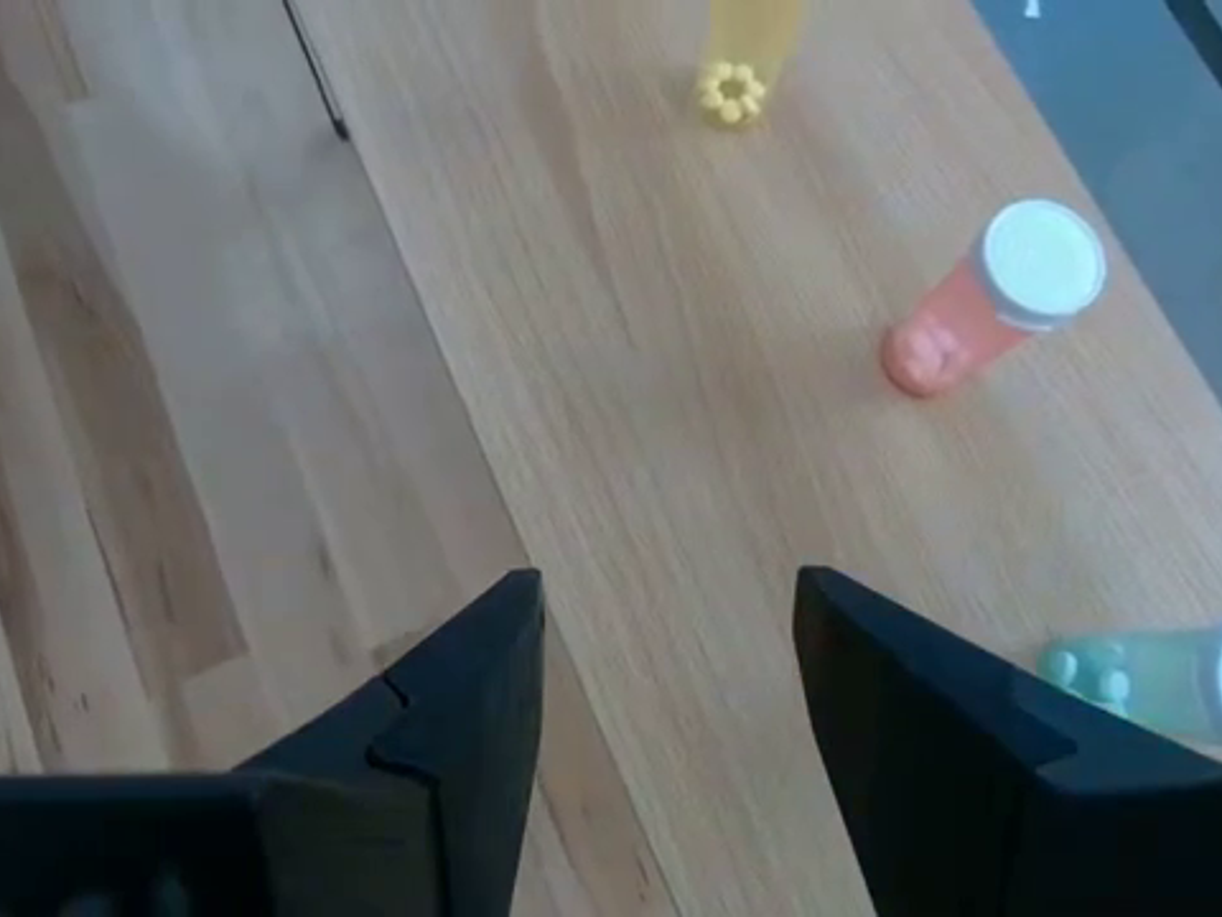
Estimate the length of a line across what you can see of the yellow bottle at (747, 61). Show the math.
Real size ≈ 2.1 cm
Opposite edges: (707, 54), (780, 67)
Size in pixels = √((780 - 707)² + (67 - 54)²) = 74 px
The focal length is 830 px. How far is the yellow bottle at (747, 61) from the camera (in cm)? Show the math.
Distance = focal length · real size / size in pixels = 830 · 2.1 / 74 = 23.6 cm
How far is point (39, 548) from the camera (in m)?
0.343
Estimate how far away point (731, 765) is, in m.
0.203
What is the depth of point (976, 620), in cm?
21.6
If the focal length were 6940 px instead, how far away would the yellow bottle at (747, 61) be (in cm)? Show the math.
Distance = focal length · real size / size in pixels = 6940 · 2.1 / 74 = 196.9 cm
